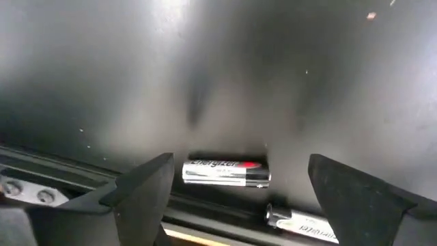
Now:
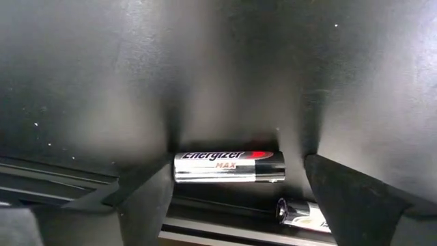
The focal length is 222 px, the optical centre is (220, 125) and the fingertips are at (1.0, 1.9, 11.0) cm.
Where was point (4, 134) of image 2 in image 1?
[53, 136]
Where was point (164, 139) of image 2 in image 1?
[178, 148]
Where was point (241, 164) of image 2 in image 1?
[235, 171]
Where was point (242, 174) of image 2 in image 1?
[235, 179]
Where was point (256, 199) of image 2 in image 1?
[248, 203]
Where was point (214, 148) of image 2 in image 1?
[217, 157]
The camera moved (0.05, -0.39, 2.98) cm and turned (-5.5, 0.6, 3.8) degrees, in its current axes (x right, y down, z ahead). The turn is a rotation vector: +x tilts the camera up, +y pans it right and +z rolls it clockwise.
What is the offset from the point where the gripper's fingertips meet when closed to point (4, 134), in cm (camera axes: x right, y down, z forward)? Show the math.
Match in image 1: (53, 136)
Lens distortion: small
With the camera's turn undone = (53, 136) rotated by (5.5, -0.6, -3.8) degrees = (50, 126)
Disparity in x = 50 - 4 = 46 px
Pixels from centre = 50 - 220 = -170 px
Depth = (focal length * move right - pixels from centre * move ahead) / disparity = (222 * 0.05 - (-170) * 2.98) / 46 = (11.1 - (-506.6)) / 46 = 517.7 / 46 = 11.3 cm
Right of the camera ≈ -11.2 cm
Down from the camera ≈ 0.5 cm
Offset = (right, down, depth) - fingertips = (-11.2, 0.5, 11.3) - (1.0, 1.9, 11.0) = (-12.2, -1.4, 0.3) cm
If I closed now, would that point be between the fingertips? no
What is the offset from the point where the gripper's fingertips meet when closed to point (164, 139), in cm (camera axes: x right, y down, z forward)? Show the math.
Match in image 1: (178, 148)
Lens distortion: small
With the camera's turn undone = (178, 148) rotated by (5.5, -0.6, -3.8) degrees = (177, 129)
Disparity in x = 177 - 164 = 13 px
Pixels from centre = 177 - 220 = -43 px
Depth = (focal length * move right - pixels from centre * move ahead) / disparity = (222 * 0.05 - (-43) * 2.98) / 13 = (11.1 - (-128.14)) / 13 = 139.24 / 13 = 10.7 cm
Right of the camera = (x - centre x) * depth / focal length = (164 - 220) * 10.7 / 222 = -2.7 cm
Down from the camera = (y - centre y) * depth / focal length = (139 - 125) * 10.7 / 222 = 0.7 cm
Offset = (right, down, depth) - fingertips = (-2.7, 0.7, 10.7) - (1.0, 1.9, 11.0) = (-3.7, -1.2, -0.3) cm
If I closed now, would that point be between the fingertips? maybe
